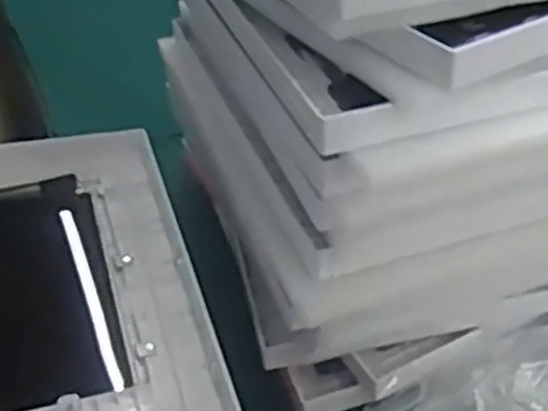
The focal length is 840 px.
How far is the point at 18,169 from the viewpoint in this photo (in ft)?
1.864

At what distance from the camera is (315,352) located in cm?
49.5

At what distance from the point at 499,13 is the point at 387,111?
7.8cm

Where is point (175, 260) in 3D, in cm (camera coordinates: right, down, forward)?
(-5.8, 3.2, 50.9)

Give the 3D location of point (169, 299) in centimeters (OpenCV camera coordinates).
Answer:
(-5.9, 5.3, 49.2)

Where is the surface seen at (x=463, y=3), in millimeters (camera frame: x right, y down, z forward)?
(85, -91, 366)

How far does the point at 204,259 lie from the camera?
1.756 feet

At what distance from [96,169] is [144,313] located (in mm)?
126

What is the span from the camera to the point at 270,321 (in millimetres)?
522

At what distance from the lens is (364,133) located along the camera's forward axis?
36.1 cm

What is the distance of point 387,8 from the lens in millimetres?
347

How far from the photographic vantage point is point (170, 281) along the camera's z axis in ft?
1.639

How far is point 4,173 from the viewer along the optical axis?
22.31 inches

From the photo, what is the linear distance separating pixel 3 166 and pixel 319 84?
0.261 meters

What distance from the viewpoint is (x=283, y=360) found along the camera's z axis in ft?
1.688
